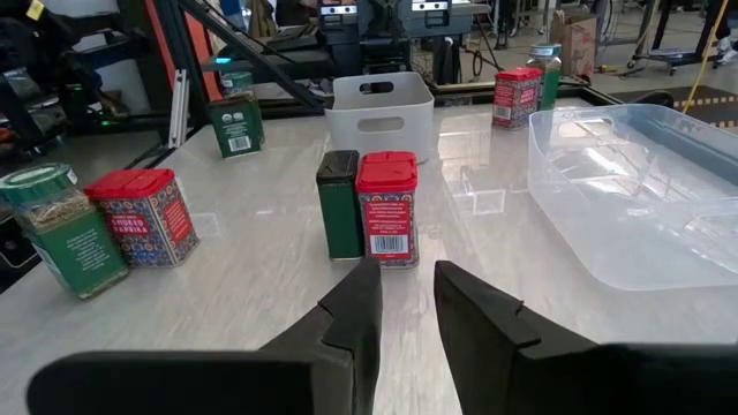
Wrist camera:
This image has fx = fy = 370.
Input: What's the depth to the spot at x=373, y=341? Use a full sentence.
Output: The camera sees the spot at x=373, y=341 at a depth of 8.0 centimeters.
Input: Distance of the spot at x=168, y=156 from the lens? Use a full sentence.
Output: The spot at x=168, y=156 lies at roughly 60.9 centimeters from the camera.
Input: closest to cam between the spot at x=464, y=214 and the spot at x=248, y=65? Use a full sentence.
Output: From the camera's viewpoint, the closer of the spot at x=464, y=214 and the spot at x=248, y=65 is the spot at x=464, y=214.
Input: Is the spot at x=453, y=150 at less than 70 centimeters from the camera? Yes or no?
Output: Yes.
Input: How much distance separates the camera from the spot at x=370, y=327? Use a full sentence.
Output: The camera is separated from the spot at x=370, y=327 by 7.6 centimeters.
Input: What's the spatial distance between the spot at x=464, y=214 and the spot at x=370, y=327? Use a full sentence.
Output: Between the spot at x=464, y=214 and the spot at x=370, y=327, the distance is 32.4 centimeters.
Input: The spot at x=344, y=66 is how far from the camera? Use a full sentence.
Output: The distance from the camera to the spot at x=344, y=66 is 67.2 centimeters.
